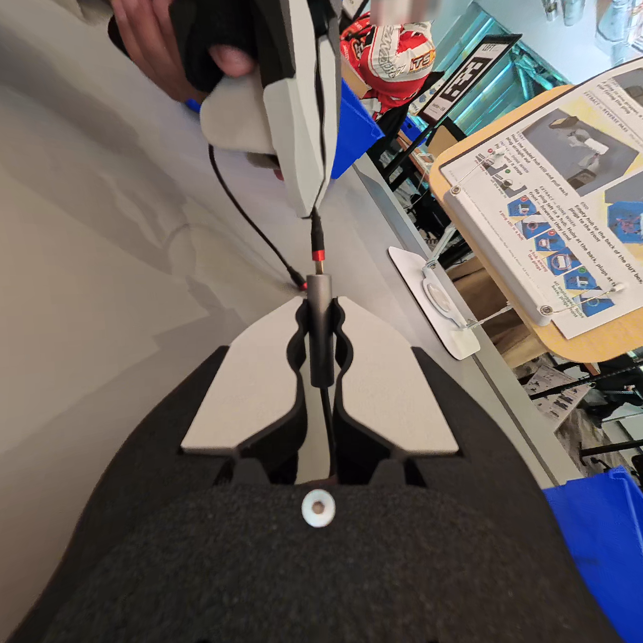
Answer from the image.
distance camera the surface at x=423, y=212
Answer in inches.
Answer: Roughly 105.6 inches
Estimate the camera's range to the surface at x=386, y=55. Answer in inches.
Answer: Roughly 38.4 inches
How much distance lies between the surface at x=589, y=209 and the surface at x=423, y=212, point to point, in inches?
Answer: Roughly 103.3 inches
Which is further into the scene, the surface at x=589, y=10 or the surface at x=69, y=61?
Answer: The surface at x=589, y=10
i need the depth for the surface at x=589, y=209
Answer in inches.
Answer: Roughly 13.1 inches
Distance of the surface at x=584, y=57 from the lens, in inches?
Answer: Roughly 144.8 inches
